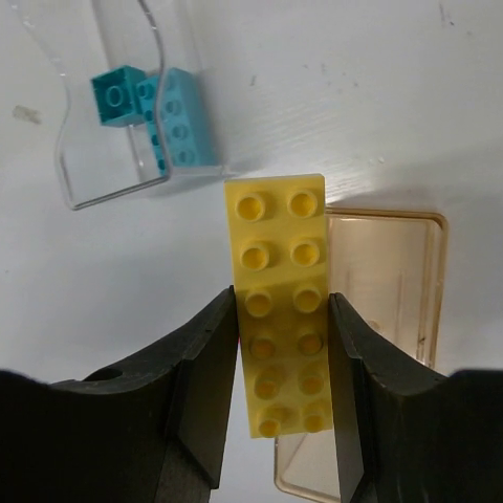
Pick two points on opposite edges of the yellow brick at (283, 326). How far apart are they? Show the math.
True span ≈ 9.0 cm
Edges: (274, 178), (290, 432)
Span in the image = √((290 − 274)² + (432 − 178)²) = 255 px
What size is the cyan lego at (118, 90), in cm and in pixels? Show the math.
True span ≈ 3.7 cm
Edges: (118, 67), (118, 126)
Span in the image = 126 − 67 = 59 px
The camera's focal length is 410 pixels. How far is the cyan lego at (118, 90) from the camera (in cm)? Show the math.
Distance from the camera = focal length × true span ÷ span in the image = 410 × 3.7 ÷ 59 = 25.7 cm
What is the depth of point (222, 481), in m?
0.325
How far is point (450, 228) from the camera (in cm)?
23.6
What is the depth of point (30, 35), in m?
0.315
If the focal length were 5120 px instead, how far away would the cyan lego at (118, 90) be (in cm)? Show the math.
Distance from the camera = focal length × true span ÷ span in the image = 5120 × 3.7 ÷ 59 = 321.1 cm
